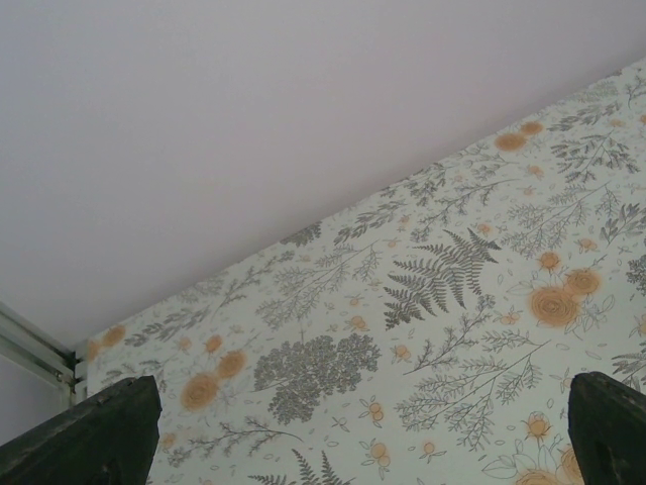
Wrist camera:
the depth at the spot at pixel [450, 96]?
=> 55.6cm.
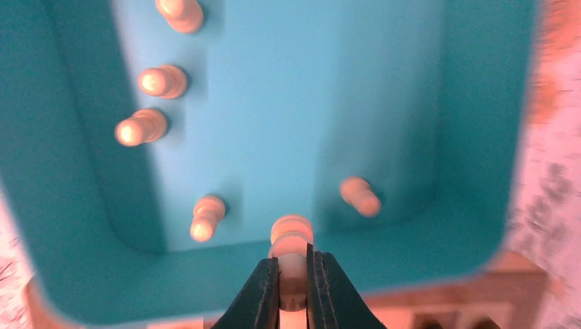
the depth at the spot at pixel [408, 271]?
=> 12.9cm.
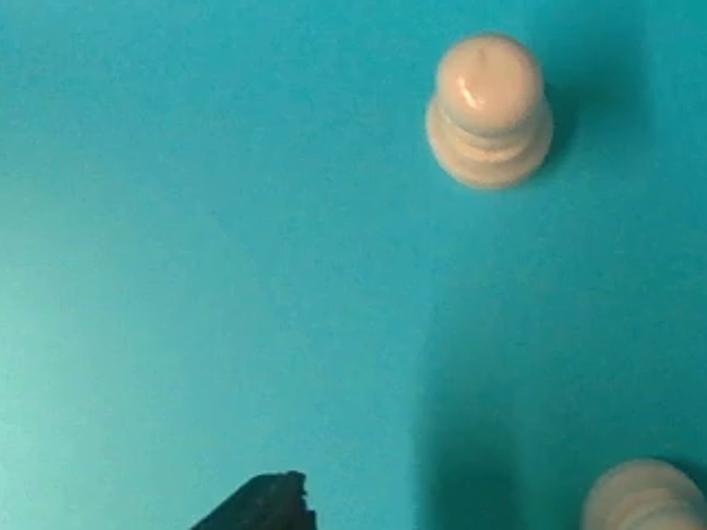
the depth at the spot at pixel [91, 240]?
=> 13.0cm.
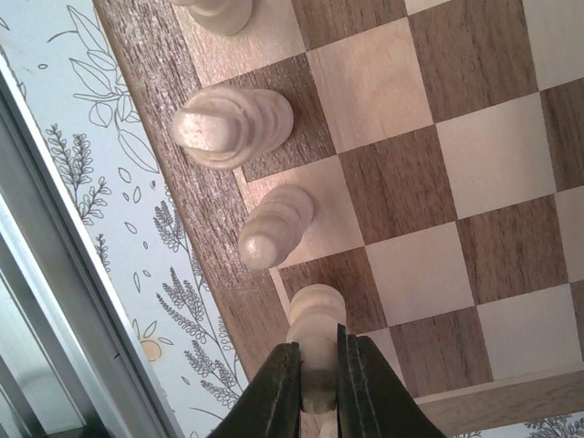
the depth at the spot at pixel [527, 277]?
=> 12.1cm.
